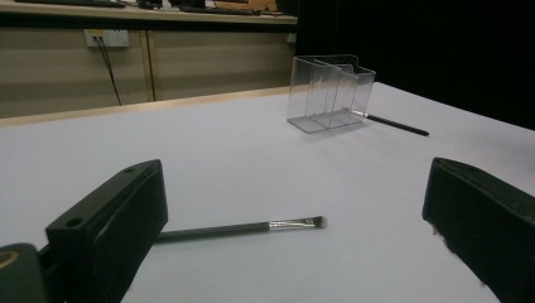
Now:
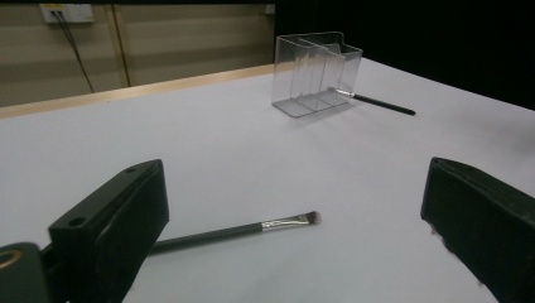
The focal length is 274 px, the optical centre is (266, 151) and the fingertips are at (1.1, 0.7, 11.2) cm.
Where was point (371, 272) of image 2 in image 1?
[373, 274]
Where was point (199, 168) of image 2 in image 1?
[210, 172]
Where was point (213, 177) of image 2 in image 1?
[224, 180]
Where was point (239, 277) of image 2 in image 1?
[242, 269]
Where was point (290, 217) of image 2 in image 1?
[297, 220]
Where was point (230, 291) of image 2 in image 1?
[233, 282]
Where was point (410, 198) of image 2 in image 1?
[414, 207]
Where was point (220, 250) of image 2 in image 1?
[226, 244]
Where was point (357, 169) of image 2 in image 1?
[366, 181]
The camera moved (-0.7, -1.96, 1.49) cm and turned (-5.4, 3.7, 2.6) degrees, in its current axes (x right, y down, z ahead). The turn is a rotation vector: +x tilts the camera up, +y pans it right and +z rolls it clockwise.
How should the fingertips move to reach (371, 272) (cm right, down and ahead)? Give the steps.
Same point in image 1: (373, 274)
Lens distortion: small
Without the rotation = (373, 274) rotated by (5.4, -3.7, -2.6) degrees = (354, 238)
Parallax in y = 238 - 272 = -34 px
Pixels from centre = 238 - 151 = 87 px
Depth = (focal length * move down - pixels from centre * move ahead) / parallax = (274 * (-1.96) - 87 * 1.49) / (-34) = (-537.04 - 129.63) / (-34) = -666.67 / (-34) = 19.6 cm
Right of the camera = (x - centre x) * depth / focal length = (371 - 266) * 19.6 / 274 = 7.5 cm
Down from the camera = (y - centre y) * depth / focal length = (272 - 151) * 19.6 / 274 = 8.7 cm
From the fingertips = (right, down, depth) - fingertips = (7.5, 8.7, 19.6) - (1.1, 0.7, 11.2) = (6.4, 8.0, 8.4) cm
Is that point where the fingertips would close? no
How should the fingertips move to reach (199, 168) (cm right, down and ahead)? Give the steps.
Same point in image 1: (210, 172)
Lens distortion: small
Without the rotation = (210, 172) rotated by (5.4, -3.7, -2.6) degrees = (192, 149)
Parallax in y = 149 - 168 = -19 px
Pixels from centre = 149 - 151 = -2 px
Depth = (focal length * move down - pixels from centre * move ahead) / parallax = (274 * (-1.96) - (-2) * 1.49) / (-19) = (-537.04 - (-2.98)) / (-19) = -534.06 / (-19) = 28.1 cm
Right of the camera = (x - centre x) * depth / focal length = (199 - 266) * 28.1 / 274 = -6.9 cm
Down from the camera = (y - centre y) * depth / focal length = (168 - 151) * 28.1 / 274 = 1.7 cm
From the fingertips = (right, down, depth) - fingertips = (-6.9, 1.7, 28.1) - (1.1, 0.7, 11.2) = (-8.0, 1.0, 16.9) cm
Is that point where the fingertips would close? no
